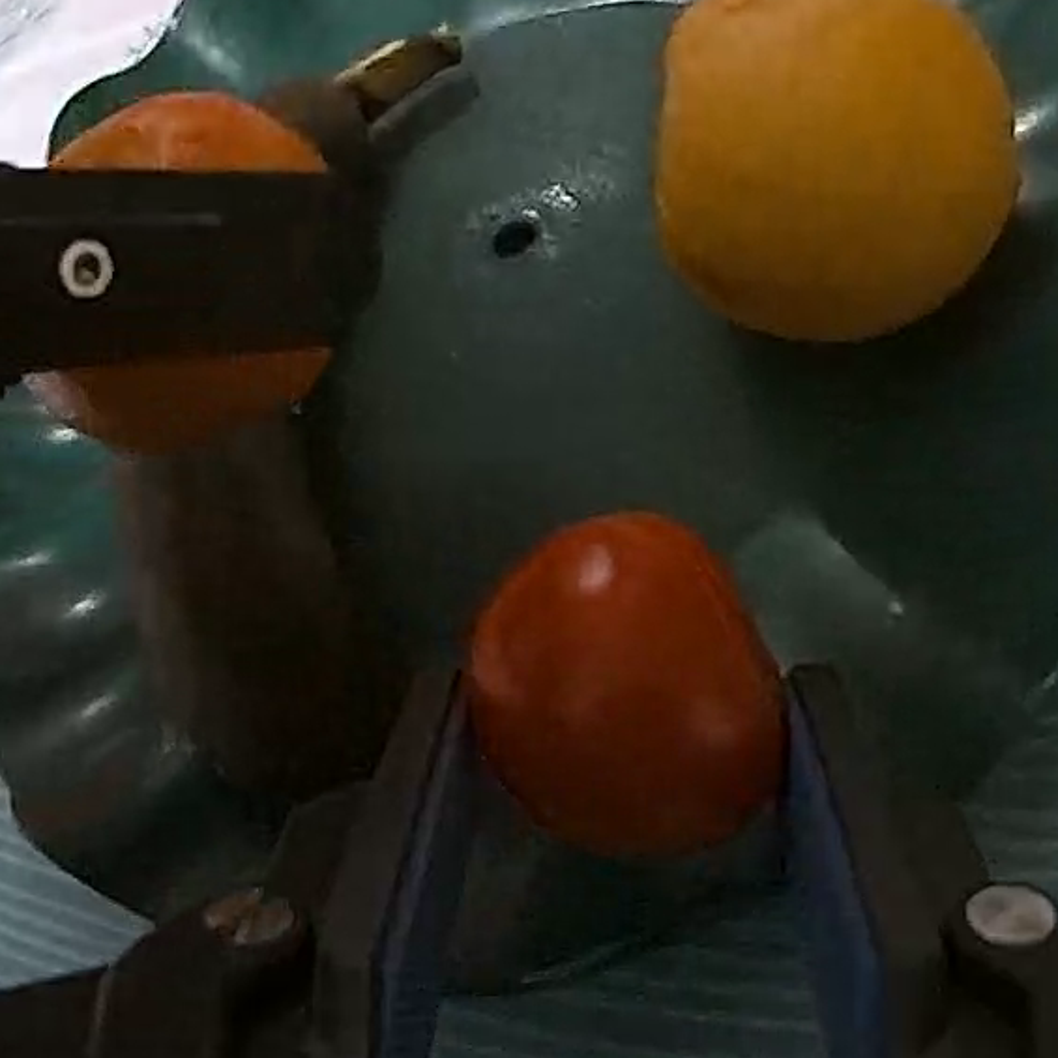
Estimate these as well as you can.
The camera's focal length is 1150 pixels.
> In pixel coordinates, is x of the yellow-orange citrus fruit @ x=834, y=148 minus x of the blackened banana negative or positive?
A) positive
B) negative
A) positive
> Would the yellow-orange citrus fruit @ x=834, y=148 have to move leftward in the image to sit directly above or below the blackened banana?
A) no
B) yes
B) yes
